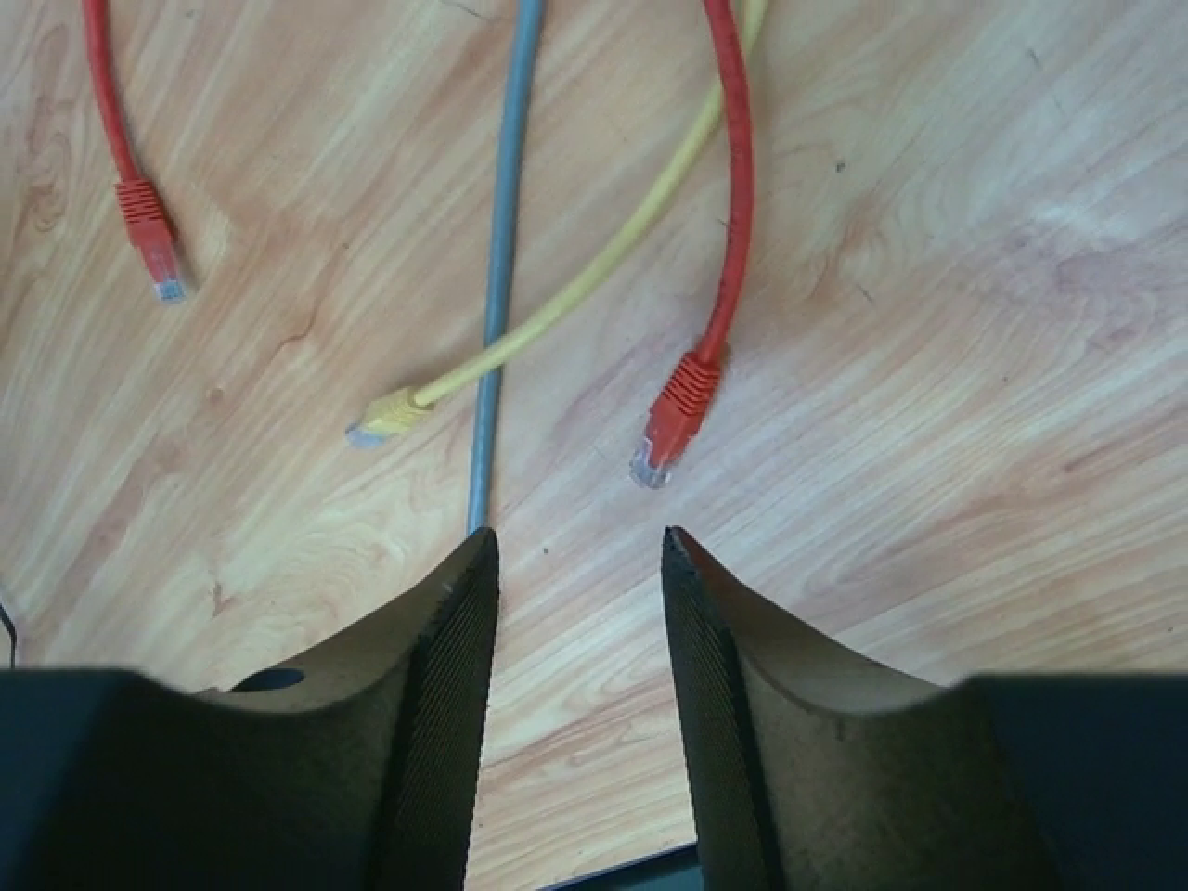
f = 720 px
the red plug near (x=682, y=403) depth estimate:
8 inches
